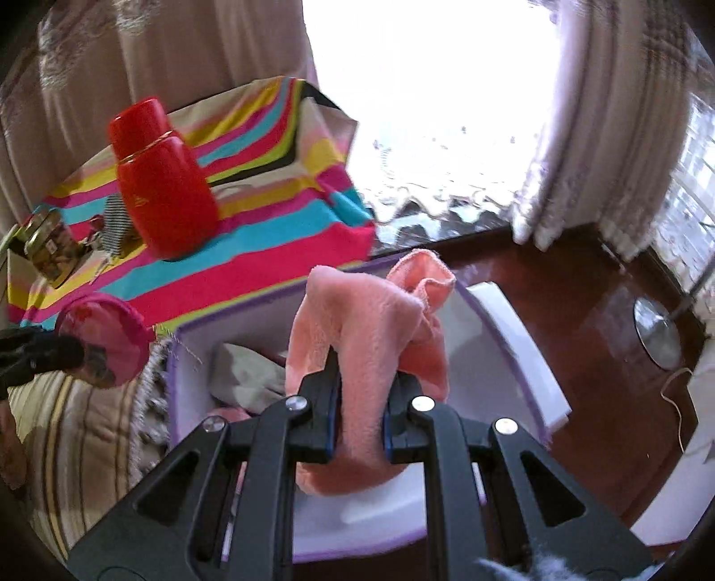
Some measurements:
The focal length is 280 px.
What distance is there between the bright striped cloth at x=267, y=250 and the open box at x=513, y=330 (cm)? It's about 34.9 cm.
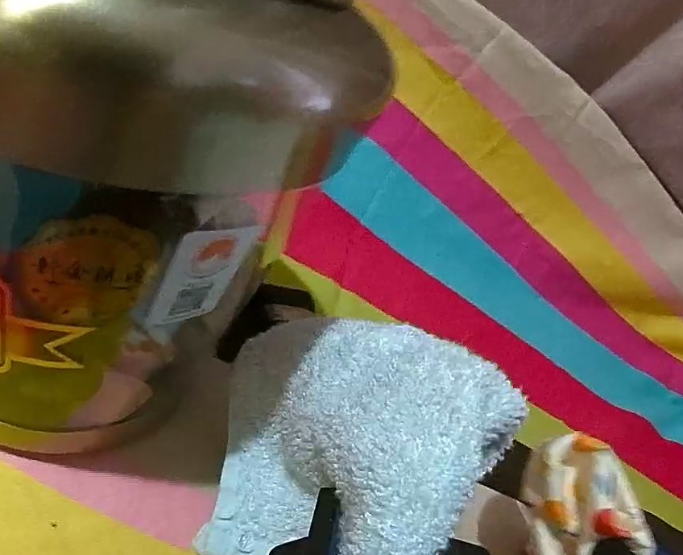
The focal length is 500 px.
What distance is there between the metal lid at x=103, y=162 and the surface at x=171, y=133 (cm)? It's about 1.2 cm.
